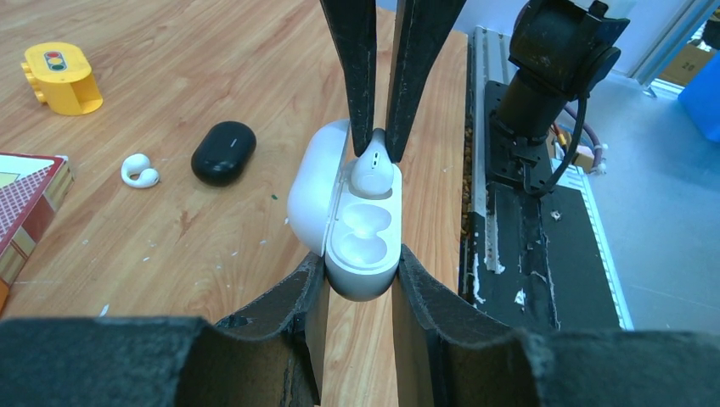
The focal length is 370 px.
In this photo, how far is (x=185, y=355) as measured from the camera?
0.101 feet

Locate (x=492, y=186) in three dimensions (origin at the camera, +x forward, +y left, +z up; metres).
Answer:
(0.358, -0.122, 0.020)

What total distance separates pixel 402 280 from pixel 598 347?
7.7cm

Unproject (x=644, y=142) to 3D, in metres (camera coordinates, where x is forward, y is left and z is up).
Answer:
(0.485, -0.372, 0.087)

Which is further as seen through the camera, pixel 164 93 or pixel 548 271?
pixel 164 93

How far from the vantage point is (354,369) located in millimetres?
217

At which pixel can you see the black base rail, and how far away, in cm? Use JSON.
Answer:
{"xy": [525, 229], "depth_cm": 32.6}

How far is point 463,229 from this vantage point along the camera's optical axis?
0.32m

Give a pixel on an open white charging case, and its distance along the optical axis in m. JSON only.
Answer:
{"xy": [361, 233], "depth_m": 0.119}

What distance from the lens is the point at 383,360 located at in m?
0.23

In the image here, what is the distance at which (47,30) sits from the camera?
372mm

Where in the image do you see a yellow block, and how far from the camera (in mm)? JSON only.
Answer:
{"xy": [61, 76], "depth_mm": 283}

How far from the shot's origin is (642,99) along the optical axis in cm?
58.1

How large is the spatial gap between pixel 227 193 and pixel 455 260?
7.26 inches

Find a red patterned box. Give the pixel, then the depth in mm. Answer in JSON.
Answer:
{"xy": [25, 208], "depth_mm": 218}

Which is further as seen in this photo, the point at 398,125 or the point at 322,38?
the point at 322,38

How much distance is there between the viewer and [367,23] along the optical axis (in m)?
0.10

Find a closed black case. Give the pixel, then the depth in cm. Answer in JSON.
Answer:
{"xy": [223, 153], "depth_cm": 27.9}

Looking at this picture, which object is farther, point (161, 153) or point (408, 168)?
point (408, 168)

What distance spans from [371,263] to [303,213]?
2.5 centimetres

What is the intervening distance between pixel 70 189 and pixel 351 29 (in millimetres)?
260

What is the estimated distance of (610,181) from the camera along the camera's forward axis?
0.41 metres
